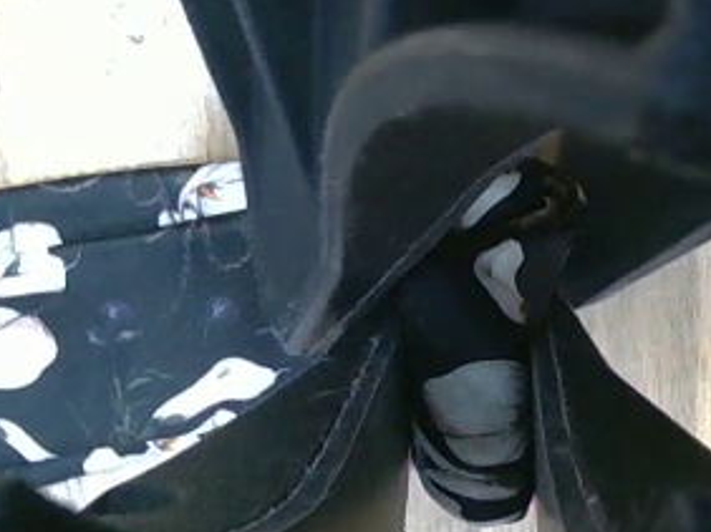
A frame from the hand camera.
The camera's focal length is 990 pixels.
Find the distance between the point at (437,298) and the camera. 4.6 inches
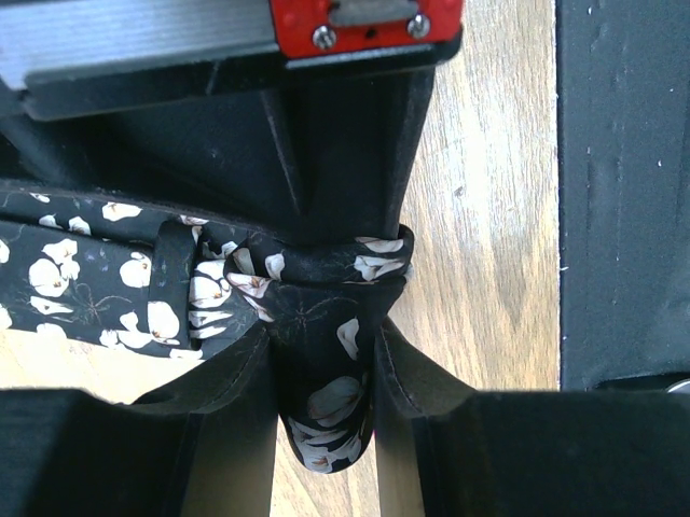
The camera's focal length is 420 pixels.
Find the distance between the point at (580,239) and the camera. 5.9 inches
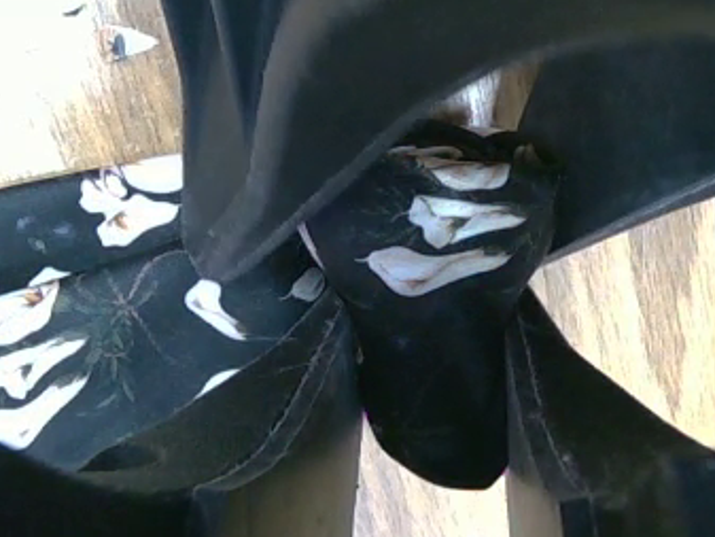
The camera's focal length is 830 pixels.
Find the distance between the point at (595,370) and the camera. 3.9 inches
